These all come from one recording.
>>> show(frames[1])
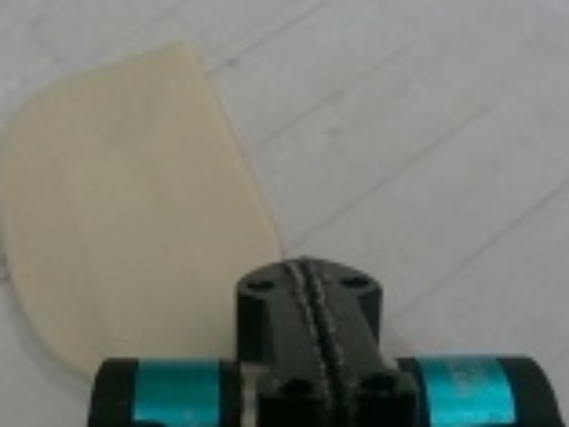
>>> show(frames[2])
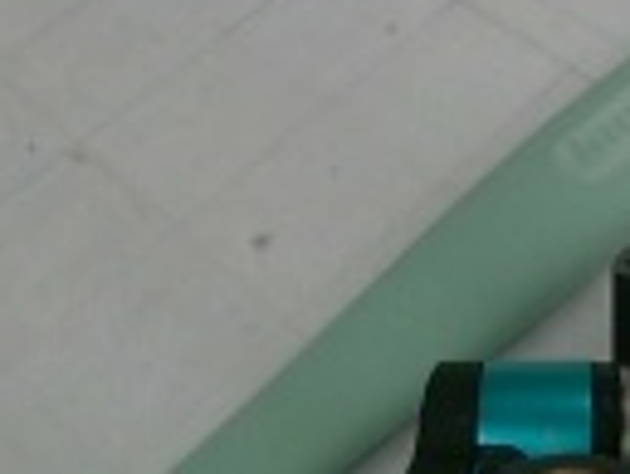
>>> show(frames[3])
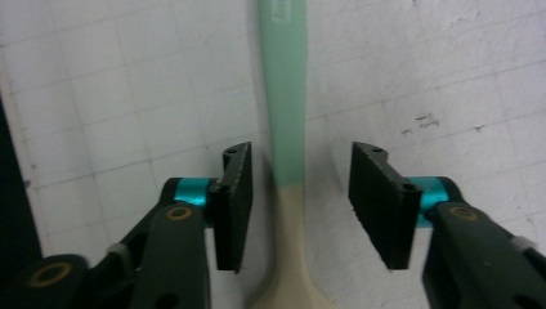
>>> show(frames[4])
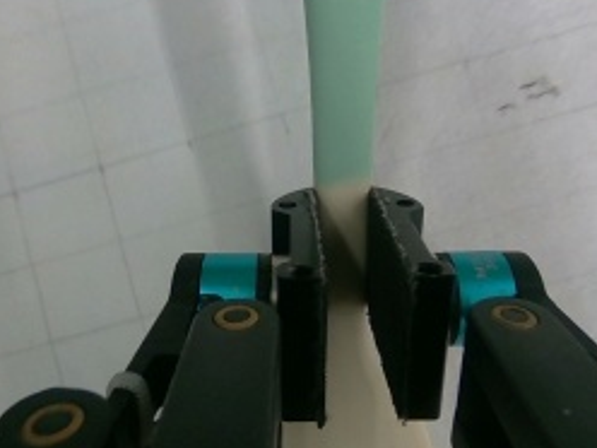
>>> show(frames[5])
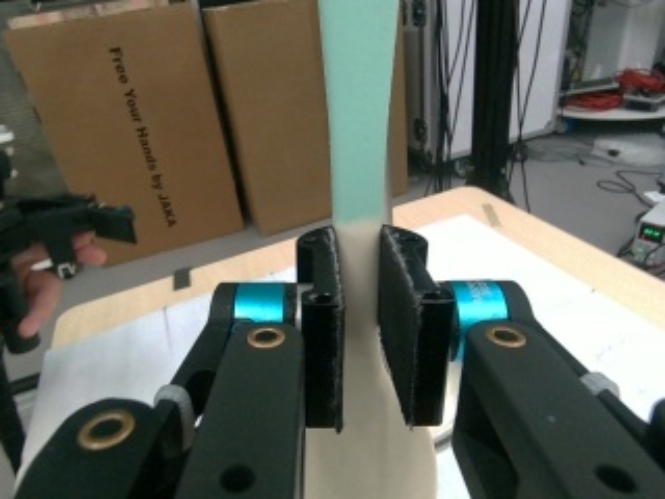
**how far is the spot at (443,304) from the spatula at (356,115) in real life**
roughly 41 millimetres

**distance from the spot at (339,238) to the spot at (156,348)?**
roughly 386 millimetres

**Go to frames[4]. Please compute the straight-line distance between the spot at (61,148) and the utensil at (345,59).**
roughly 82 millimetres

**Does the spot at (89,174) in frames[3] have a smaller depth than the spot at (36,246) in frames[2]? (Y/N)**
Y

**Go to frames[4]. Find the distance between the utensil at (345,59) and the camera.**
roughly 93 millimetres

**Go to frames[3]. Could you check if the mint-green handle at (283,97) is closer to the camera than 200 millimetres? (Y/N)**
Y

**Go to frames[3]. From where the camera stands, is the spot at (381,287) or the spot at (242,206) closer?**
the spot at (242,206)

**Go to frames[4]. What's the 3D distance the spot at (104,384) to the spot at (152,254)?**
roughly 35 millimetres

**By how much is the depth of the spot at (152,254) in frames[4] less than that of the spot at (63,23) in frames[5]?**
1305 millimetres

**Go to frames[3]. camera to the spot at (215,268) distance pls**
roughly 112 millimetres

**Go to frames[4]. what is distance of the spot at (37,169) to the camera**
roughly 134 millimetres

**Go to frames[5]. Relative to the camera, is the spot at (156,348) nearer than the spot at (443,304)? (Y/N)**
N

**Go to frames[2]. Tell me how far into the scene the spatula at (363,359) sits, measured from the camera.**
roughly 113 millimetres

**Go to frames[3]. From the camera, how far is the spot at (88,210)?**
roughly 113 millimetres

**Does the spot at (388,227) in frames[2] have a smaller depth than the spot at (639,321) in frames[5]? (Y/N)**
Y

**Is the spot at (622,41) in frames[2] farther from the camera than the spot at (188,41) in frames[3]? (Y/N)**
Y

